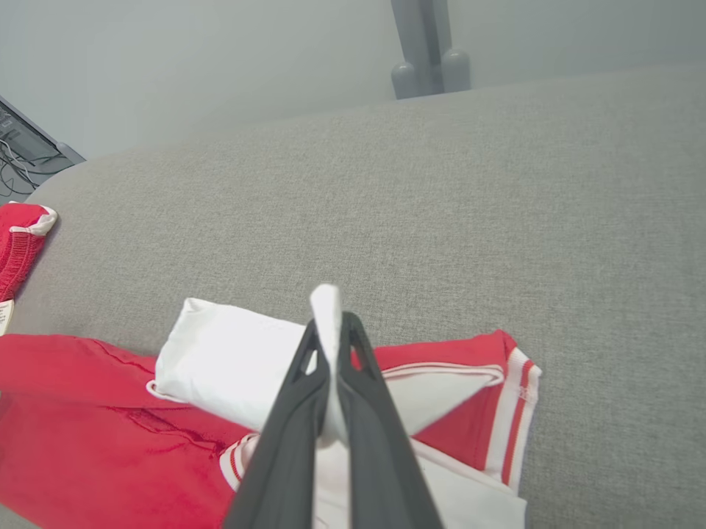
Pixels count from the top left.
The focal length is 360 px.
Operator: how far away is the point at [468, 368] from the point at [575, 358]
A. 4.3 in
B. 2.2 in
Robot: B. 2.2 in
Operator: How much farther into the scene does the point at [529, 126] lie than the point at [468, 368]?
A. 2.1 in
B. 3.7 in
Robot: B. 3.7 in
Operator: What is the direct line distance between the point at [660, 124] and the point at [489, 362]?
A. 33.5 in
B. 68.8 in
C. 8.0 in
D. 16.4 in
Robot: C. 8.0 in
Operator: What's the distance from my viewpoint to the point at [612, 87]?
A. 10.7 in
B. 15.8 in
Robot: A. 10.7 in
Operator: distance from camera to the point at [489, 362]?
A. 24.4 in
B. 13.2 in
C. 7.1 in
Robot: C. 7.1 in
Operator: The point at [575, 358] or the point at [660, 124]: which one is farther away from the camera?
A. the point at [660, 124]
B. the point at [575, 358]
Robot: A. the point at [660, 124]
Operator: How far are the point at [529, 126] and the point at [662, 85] from each other?
A. 3.7 in
B. 6.5 in
Robot: A. 3.7 in
